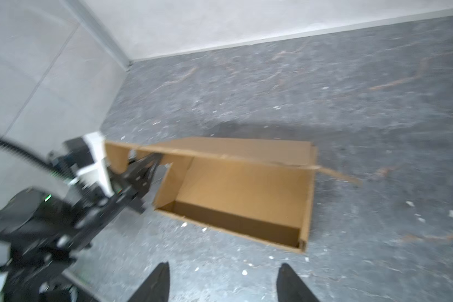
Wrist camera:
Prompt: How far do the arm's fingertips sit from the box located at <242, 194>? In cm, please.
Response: 29.4 centimetres

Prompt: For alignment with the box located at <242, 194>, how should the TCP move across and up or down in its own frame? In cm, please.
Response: 4.1 centimetres to the right and 13.6 centimetres down

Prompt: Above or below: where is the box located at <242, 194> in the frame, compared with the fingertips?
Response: above

